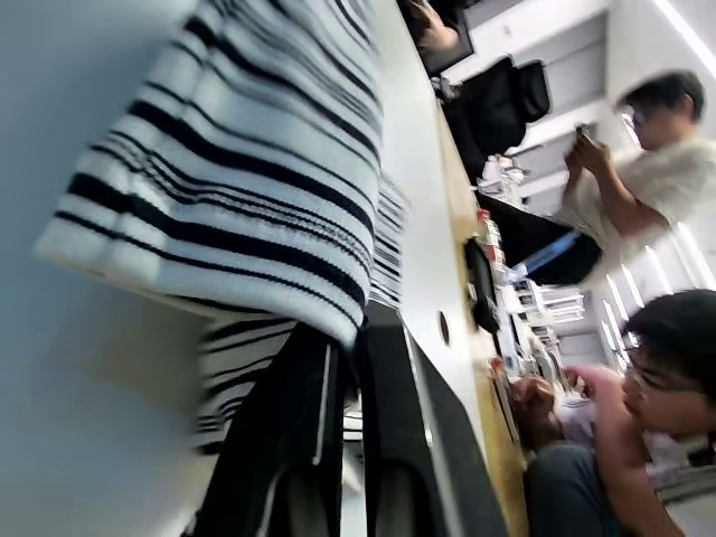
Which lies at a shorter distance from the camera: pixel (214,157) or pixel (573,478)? Pixel (214,157)
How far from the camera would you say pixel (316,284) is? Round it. Around 3 inches
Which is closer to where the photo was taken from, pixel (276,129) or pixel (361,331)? Pixel (361,331)
